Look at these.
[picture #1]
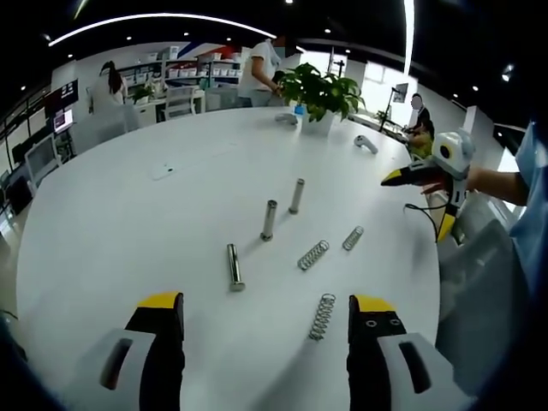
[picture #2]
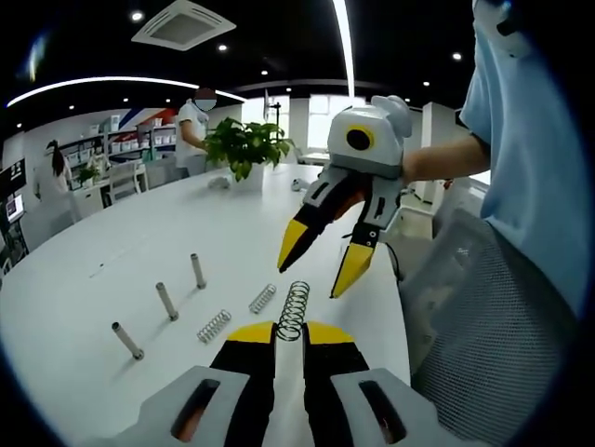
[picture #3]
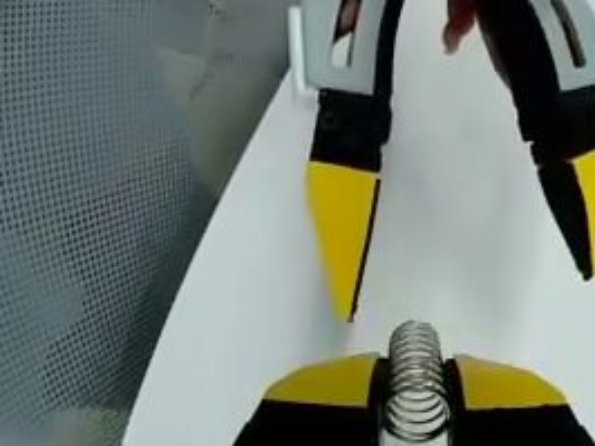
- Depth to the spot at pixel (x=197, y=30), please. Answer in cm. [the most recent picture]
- 26.5 centimetres.
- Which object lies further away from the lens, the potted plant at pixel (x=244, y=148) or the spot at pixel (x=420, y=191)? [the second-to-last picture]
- The spot at pixel (x=420, y=191).
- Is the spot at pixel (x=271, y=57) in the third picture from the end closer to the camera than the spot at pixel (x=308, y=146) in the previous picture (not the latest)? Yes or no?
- Yes.
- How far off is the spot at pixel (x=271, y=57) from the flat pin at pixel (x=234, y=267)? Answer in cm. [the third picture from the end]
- 171.1 centimetres.
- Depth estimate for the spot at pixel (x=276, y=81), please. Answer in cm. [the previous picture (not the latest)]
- 414.0 centimetres.
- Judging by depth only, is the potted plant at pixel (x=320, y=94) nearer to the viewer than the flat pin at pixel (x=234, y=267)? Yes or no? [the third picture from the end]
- No.
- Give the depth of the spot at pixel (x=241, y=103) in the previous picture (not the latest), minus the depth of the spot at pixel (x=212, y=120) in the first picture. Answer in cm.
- 442.3 centimetres.
